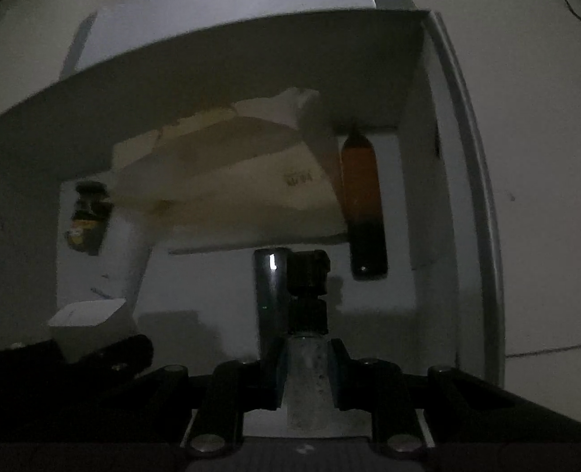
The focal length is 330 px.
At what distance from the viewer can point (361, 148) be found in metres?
0.252

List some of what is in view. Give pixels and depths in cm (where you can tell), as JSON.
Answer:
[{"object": "clear spray bottle", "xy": [308, 325]}, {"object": "amber bottle", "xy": [362, 190], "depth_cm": 24.7}]

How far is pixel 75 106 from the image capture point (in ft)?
0.630

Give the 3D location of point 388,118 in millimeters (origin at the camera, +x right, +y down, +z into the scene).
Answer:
(75, -93, 243)

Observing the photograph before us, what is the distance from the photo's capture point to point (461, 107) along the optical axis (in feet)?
0.413

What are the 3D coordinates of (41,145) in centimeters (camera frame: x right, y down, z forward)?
(-22.0, -8.6, 22.9)

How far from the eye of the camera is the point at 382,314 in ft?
0.807

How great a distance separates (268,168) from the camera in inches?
7.67

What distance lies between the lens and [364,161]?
0.250 meters

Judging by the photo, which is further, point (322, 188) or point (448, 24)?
point (448, 24)

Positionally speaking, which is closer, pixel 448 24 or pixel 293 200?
pixel 293 200

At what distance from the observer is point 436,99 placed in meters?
0.142

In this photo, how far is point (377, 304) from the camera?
0.248m

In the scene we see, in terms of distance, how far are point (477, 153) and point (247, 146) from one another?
12.5 centimetres

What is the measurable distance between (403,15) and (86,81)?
18.8 centimetres

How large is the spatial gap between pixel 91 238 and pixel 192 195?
5.52 inches

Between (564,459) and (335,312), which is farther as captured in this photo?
(335,312)

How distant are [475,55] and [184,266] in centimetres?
35.4
